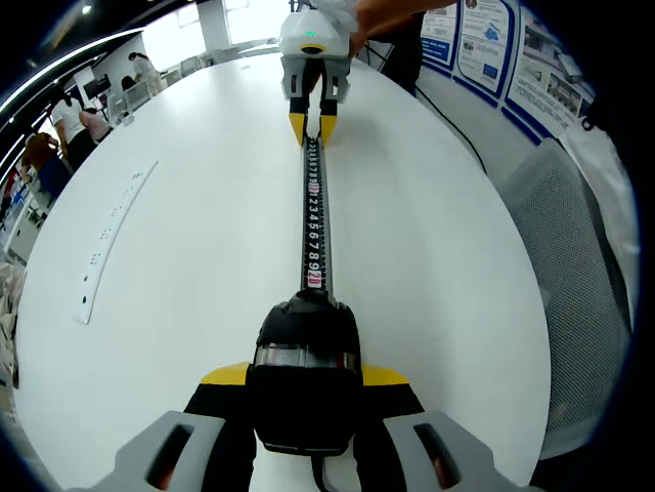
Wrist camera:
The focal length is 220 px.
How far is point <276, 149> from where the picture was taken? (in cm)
27.0 centimeters, roughly.
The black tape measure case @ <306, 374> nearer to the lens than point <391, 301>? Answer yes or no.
Yes
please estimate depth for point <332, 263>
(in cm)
Roughly 17.7 centimeters.
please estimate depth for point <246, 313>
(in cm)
It's roughly 16.3 centimeters from the lens.
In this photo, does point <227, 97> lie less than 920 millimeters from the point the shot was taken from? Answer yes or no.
Yes
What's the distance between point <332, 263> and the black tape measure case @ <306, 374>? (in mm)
Somewhere around 115 millimeters.
